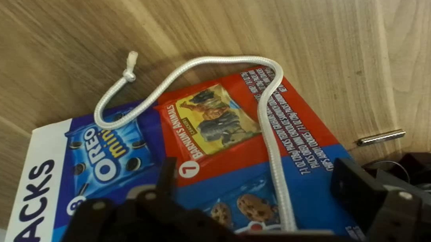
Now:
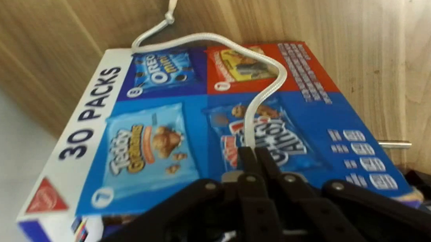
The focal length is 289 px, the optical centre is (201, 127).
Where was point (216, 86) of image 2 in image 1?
[182, 172]
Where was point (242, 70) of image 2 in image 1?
[208, 133]
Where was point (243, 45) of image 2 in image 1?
[200, 86]
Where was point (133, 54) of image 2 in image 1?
[67, 132]
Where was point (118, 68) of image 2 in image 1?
[50, 163]
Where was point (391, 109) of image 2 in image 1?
[379, 104]
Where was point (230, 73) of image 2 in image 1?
[194, 142]
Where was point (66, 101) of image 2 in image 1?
[4, 191]
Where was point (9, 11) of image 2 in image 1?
out of view
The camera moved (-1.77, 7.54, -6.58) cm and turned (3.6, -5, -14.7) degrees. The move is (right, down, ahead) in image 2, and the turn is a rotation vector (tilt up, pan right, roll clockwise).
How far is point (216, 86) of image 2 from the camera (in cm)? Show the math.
Same point in image 1: (182, 172)
Lens distortion: small
With the camera's turn undone = (182, 172) rotated by (-3.6, 5, 14.7) degrees = (194, 187)
Disparity in y = 187 - 86 = 101 px
Pixels from centre = 187 - 127 = 60 px
Depth = (focal length * move down - pixels from centre * move ahead) / disparity = (289 * 7.54 - 60 * (-6.58)) / 101 = (2179.06 - (-394.8)) / 101 = 2573.86 / 101 = 25.5 cm
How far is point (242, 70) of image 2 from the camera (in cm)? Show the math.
Same point in image 1: (208, 133)
Lens distortion: small
With the camera's turn undone = (208, 133) rotated by (-3.6, 5, 14.7) degrees = (229, 156)
Disparity in y = 156 - 70 = 86 px
Pixels from centre = 156 - 127 = 29 px
Depth = (focal length * move down - pixels from centre * move ahead) / disparity = (289 * 7.54 - 29 * (-6.58)) / 86 = (2179.06 - (-190.82)) / 86 = 2369.88 / 86 = 27.6 cm
